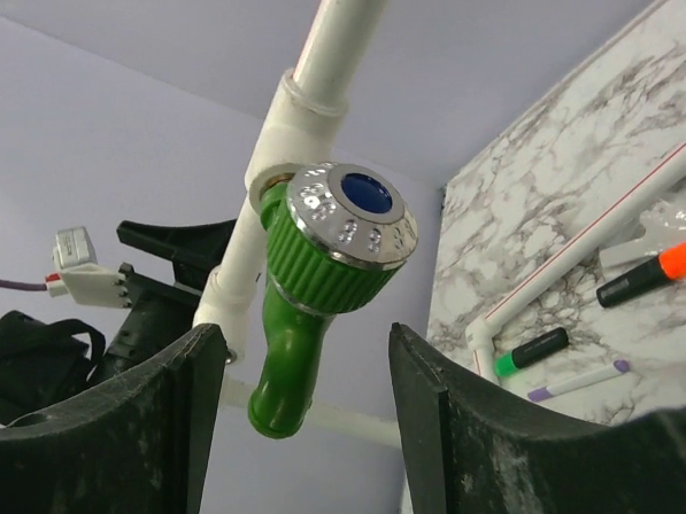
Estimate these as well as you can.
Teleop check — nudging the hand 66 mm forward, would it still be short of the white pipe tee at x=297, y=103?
Yes
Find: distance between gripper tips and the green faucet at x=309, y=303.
About 1.1 in
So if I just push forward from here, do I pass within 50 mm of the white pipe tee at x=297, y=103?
Yes
